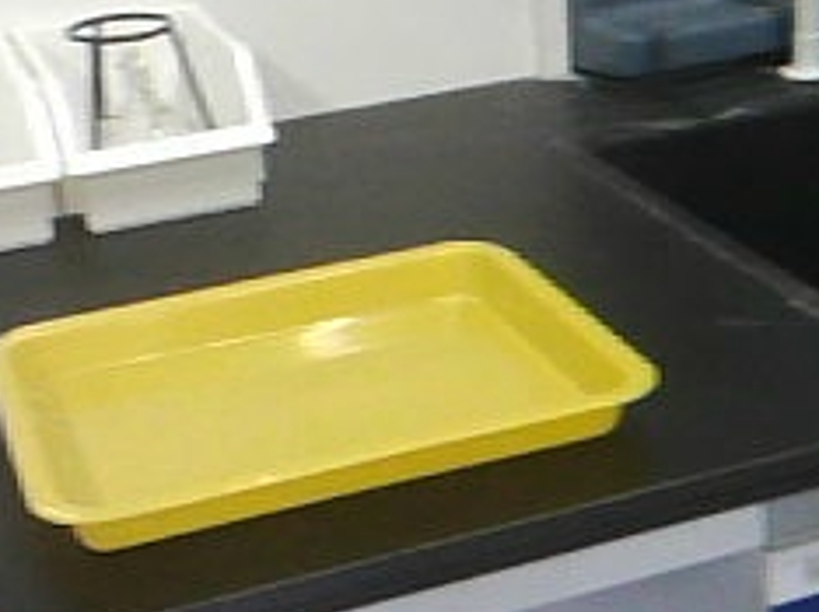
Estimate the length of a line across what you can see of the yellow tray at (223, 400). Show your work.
Real size ≈ 33.6 cm
Opposite edges: (7, 452), (590, 314)
Size in pixels = √((590 - 7)² + (452 - 314)²) = 599 px
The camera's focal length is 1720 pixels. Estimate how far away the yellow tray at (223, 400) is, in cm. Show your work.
Depth = focal length · real size / size in pixels = 1720 · 33.6 / 599 = 96.5 cm
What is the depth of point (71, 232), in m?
1.295
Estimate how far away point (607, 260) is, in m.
1.153
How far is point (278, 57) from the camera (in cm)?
150.8
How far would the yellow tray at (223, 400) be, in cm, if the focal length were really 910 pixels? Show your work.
Depth = focal length · real size / size in pixels = 910 · 33.6 / 599 = 51.0 cm
